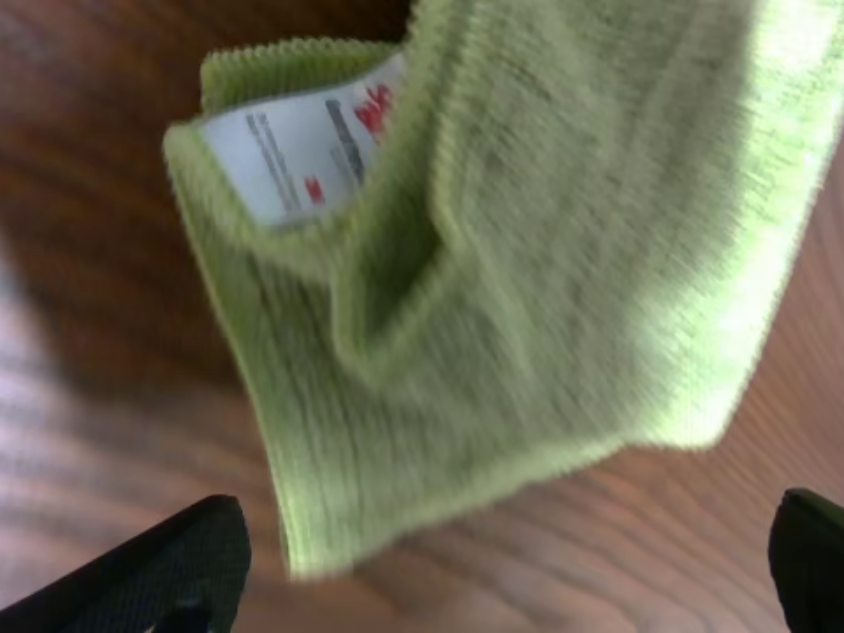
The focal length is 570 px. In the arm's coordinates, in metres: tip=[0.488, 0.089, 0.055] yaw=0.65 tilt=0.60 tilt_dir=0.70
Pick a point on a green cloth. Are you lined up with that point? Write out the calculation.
Green cloth: pixel (421, 287)
Spot straight below the gripper: (411, 430)
Error right in the picture ~ 0.001 m
Error up in the picture ~ 0.033 m
Picture right, in the arm's axes = (cos(yaw), sin(yaw)) = (cos(0.65), sin(0.65)) = (0.796, 0.605)
Picture up, in the arm's axes = (-sin(yaw), cos(yaw)) = (-0.605, 0.796)
Move = error right * picture right + error up * picture up = 0.001 * (0.796, 0.605) + 0.033 * (-0.605, 0.796) = (-0.019, 0.027) m
Goal = tip + move = (0.488, 0.089) + (-0.019, 0.027) = (0.469, 0.116) m
Length of the move = sqrt((-0.019)**2 + 0.027**2) = 0.033 m
Lined up (within 0.02 m)? 0.033 >= 0.02, so no
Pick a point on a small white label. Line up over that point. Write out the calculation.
Small white label: pixel (292, 143)
Spot straight below the gripper: (411, 430)
Error right in the picture ~ -0.013 m
Error up in the picture ~ 0.057 m
Picture right, in the arm's axes = (cos(yaw), sin(yaw)) = (cos(0.65), sin(0.65)) = (0.796, 0.605)
Picture up, in the arm's axes = (-sin(yaw), cos(yaw)) = (-0.605, 0.796)
Move = error right * picture right + error up * picture up = -0.013 * (0.796, 0.605) + 0.057 * (-0.605, 0.796) = (-0.045, 0.038) m
Goal = tip + move = (0.488, 0.089) + (-0.045, 0.038) = (0.443, 0.127) m
Length of the move = sqrt((-0.045)**2 + 0.038**2) = 0.059 m
Lined up already (within 0.02 m)? 0.059 >= 0.02, so no
